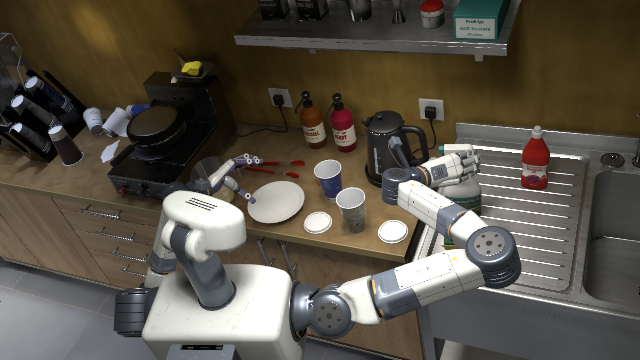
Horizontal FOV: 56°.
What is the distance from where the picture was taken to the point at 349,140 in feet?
7.040

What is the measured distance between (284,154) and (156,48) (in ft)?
2.163

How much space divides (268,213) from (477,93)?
788mm

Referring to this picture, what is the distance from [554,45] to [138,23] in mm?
1487

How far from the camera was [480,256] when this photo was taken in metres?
1.150

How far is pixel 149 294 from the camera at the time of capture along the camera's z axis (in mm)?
1307

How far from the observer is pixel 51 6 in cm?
240.0

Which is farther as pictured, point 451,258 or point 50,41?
point 50,41

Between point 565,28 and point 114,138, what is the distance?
1.804 metres

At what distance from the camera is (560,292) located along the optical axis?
1.540m

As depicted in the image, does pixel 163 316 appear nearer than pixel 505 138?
Yes

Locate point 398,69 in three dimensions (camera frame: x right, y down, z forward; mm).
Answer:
(258, -363, 1973)

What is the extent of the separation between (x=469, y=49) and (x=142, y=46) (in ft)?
4.487

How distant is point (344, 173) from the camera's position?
6.911 ft

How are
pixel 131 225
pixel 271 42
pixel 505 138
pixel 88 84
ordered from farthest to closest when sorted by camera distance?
pixel 88 84
pixel 131 225
pixel 505 138
pixel 271 42

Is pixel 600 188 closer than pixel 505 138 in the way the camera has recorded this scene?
Yes

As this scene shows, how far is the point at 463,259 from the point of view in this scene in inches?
46.08

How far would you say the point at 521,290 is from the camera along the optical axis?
1.567 metres

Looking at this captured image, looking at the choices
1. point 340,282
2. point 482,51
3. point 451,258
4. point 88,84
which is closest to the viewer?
point 451,258

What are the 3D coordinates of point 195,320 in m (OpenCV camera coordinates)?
(-0.246, 0.277, 1.186)

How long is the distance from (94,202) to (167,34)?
0.694 m

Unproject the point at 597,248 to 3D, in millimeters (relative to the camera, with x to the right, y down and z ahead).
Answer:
(902, 223, 1954)

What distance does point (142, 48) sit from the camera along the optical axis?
236.9cm
